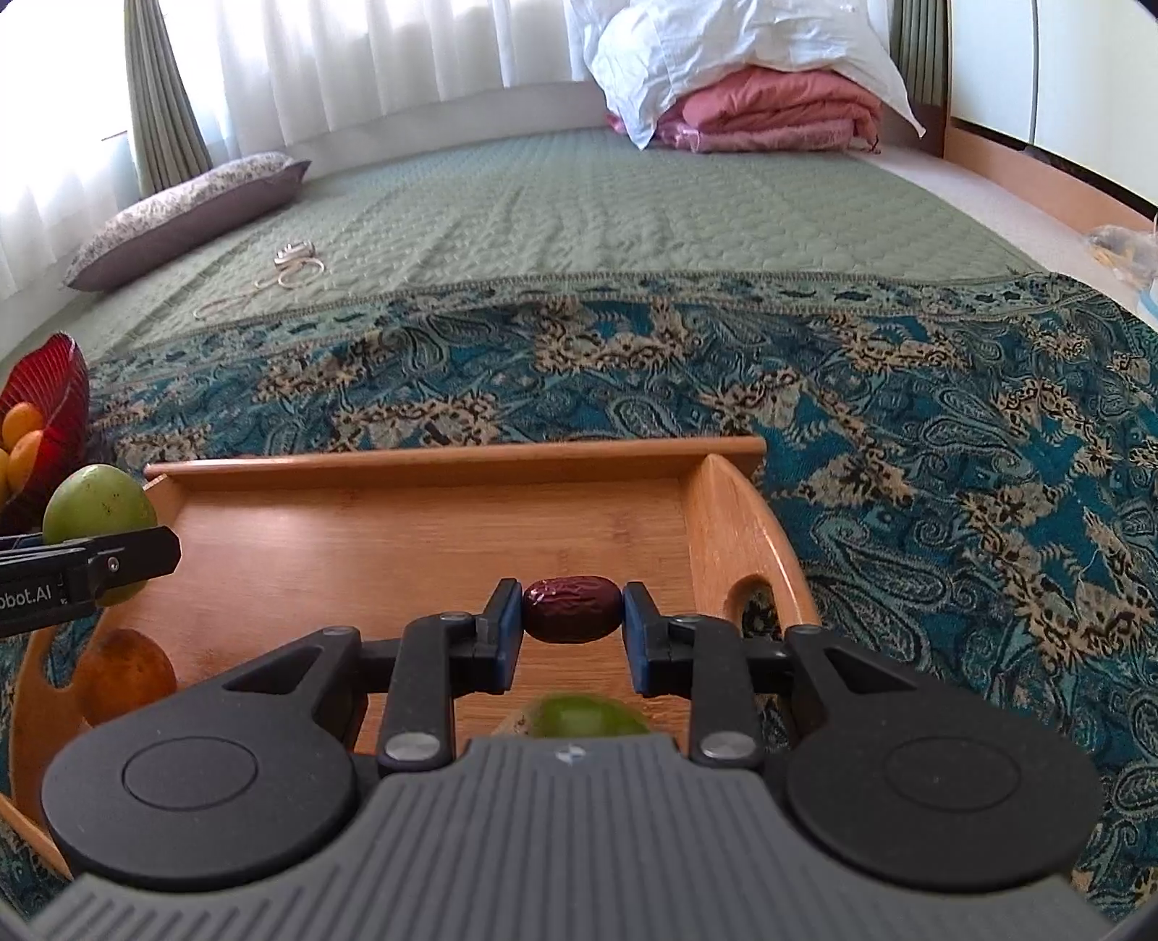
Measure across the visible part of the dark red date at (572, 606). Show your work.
Physical size ≈ 1.7 cm
Endpoints: (572, 576), (572, 643)
Size in the image = 643 - 576 = 67 px
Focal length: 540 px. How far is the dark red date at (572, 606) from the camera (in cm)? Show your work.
Depth = focal length × physical size / size in the image = 540 × 1.7 / 67 = 13.7 cm
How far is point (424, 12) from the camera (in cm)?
103.9
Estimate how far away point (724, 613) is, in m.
0.20
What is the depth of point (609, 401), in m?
0.33
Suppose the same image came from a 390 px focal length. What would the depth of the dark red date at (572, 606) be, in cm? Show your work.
Depth = focal length × physical size / size in the image = 390 × 1.7 / 67 = 9.9 cm
